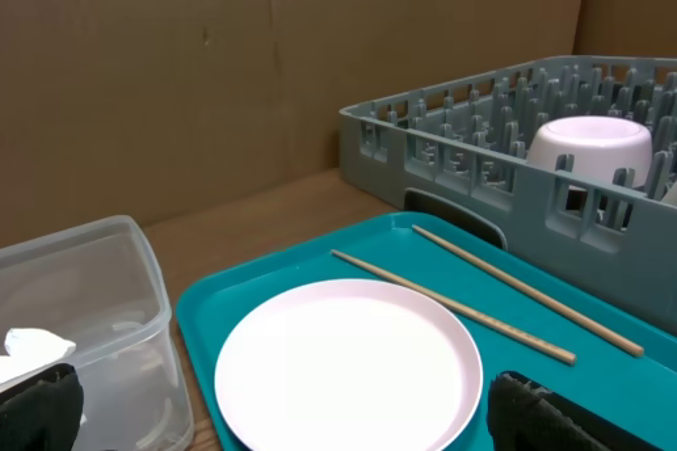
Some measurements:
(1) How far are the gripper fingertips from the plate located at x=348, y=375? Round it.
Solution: 23 centimeters
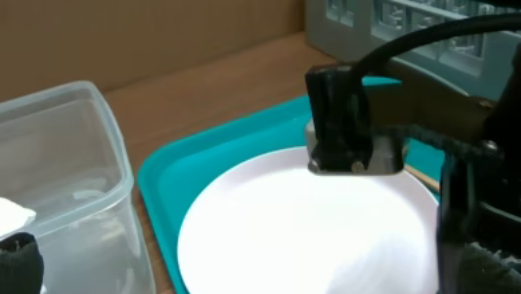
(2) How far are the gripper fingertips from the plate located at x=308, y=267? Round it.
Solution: 22 centimeters
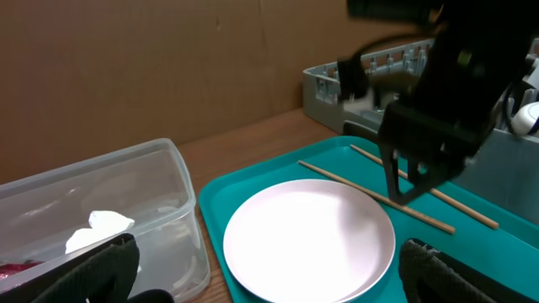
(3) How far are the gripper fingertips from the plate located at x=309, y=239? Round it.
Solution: 23 centimeters
